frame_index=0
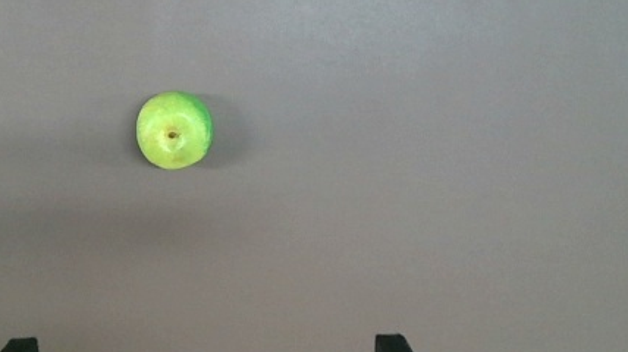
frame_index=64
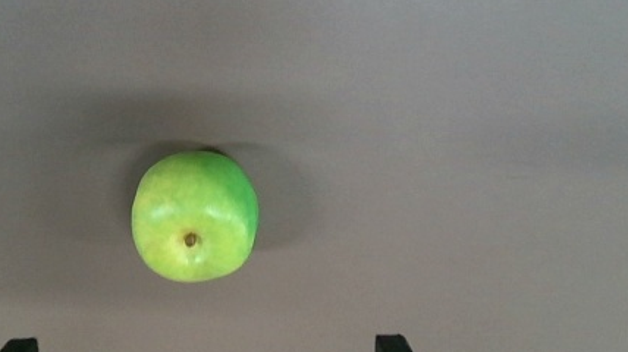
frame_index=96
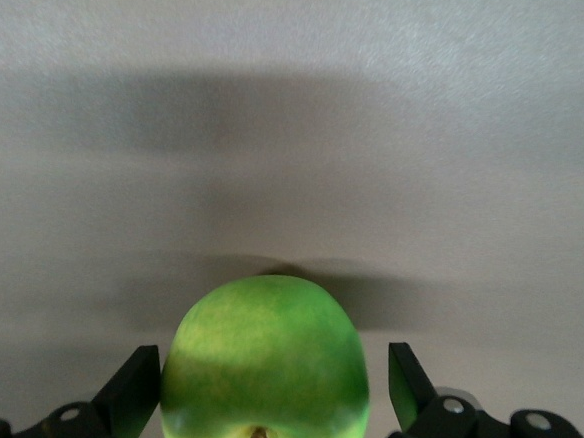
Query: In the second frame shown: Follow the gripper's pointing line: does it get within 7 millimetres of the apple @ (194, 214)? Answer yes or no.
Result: no
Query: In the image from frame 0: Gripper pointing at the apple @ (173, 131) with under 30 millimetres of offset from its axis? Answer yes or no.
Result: no
